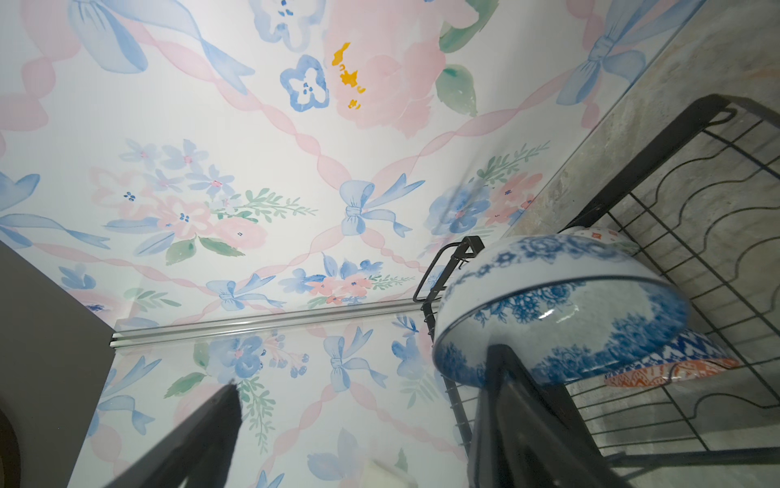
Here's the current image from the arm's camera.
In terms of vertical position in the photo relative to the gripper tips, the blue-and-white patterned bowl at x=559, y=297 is further up.
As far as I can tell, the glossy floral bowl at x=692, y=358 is 28.1 centimetres from the camera.
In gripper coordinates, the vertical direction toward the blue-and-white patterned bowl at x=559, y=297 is down.
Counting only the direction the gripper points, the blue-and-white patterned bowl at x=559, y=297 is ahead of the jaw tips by 8.4 centimetres.
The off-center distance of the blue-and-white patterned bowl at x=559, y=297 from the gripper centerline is 12.8 centimetres right.
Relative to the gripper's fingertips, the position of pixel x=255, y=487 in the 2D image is lower.
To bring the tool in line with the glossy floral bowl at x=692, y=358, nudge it right.
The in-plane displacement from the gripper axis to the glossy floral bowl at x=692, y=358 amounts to 33.6 centimetres right and 13.6 centimetres down.
